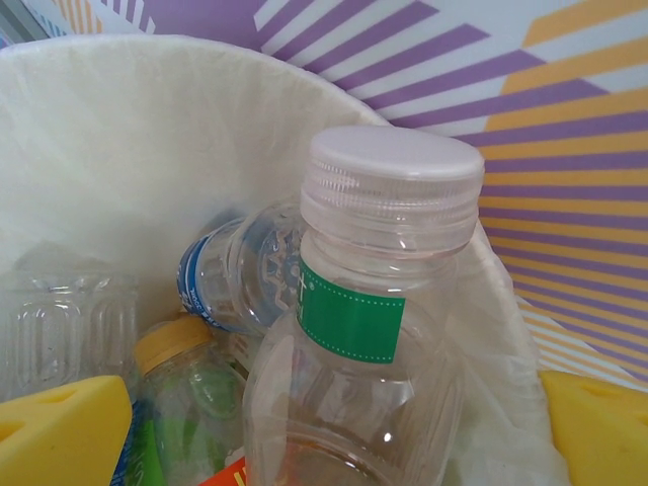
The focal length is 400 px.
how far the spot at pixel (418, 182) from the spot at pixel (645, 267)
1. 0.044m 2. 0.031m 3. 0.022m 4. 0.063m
4.
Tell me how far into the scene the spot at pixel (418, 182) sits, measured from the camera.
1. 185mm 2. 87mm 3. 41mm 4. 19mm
2.
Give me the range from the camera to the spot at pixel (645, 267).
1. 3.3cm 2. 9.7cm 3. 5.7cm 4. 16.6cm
2.
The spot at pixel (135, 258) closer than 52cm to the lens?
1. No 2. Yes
2.
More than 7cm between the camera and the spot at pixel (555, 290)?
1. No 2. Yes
2.
